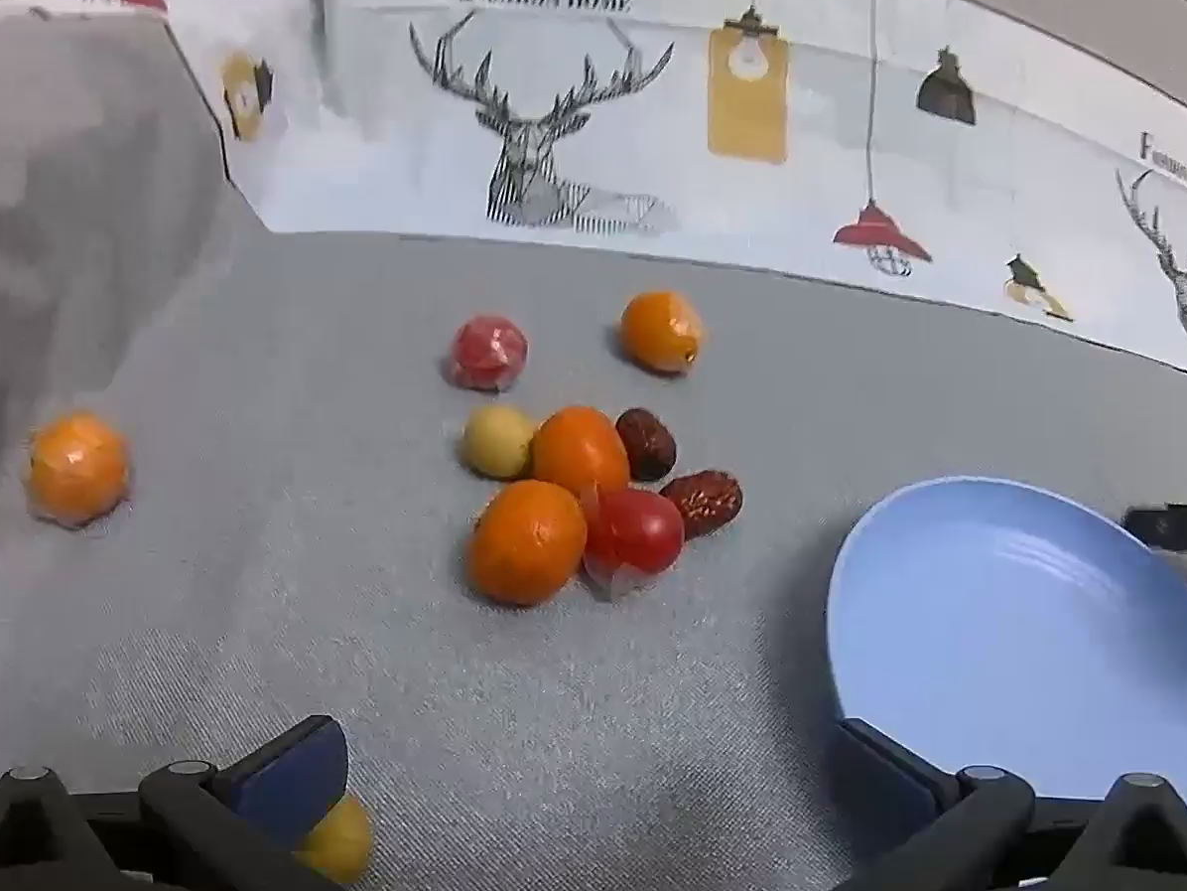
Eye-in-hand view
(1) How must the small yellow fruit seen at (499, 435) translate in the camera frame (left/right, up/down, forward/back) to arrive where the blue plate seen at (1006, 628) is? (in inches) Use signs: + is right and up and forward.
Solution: +7.3, -2.7, -0.7
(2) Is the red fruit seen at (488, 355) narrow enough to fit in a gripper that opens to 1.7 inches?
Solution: yep
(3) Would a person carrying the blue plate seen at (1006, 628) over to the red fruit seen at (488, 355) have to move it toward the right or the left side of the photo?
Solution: left
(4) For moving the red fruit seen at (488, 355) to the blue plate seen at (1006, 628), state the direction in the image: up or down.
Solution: down
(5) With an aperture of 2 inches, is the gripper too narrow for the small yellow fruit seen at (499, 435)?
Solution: nope
